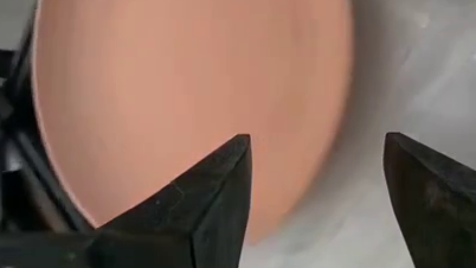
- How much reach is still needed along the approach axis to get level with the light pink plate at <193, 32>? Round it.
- Estimated 0.11 m.
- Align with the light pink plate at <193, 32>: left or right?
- Left!
